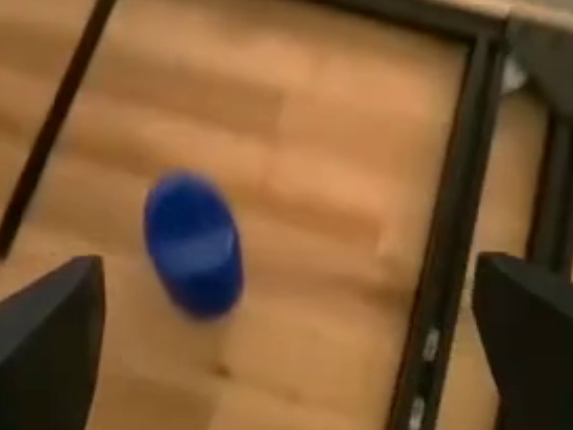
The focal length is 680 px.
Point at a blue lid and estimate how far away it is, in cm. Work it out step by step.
Location: (192, 238)
Edges: (149, 256), (237, 234)
Size in the image = √((237 − 149)² + (256 − 234)²) = 91 px
Physical size ≈ 4.2 cm
Distance from the camera = focal length × physical size ÷ size in the image = 680 × 4.2 ÷ 91 = 31.4 cm
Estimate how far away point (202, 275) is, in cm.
31.5
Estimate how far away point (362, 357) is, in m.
0.372
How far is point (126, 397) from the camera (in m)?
0.364
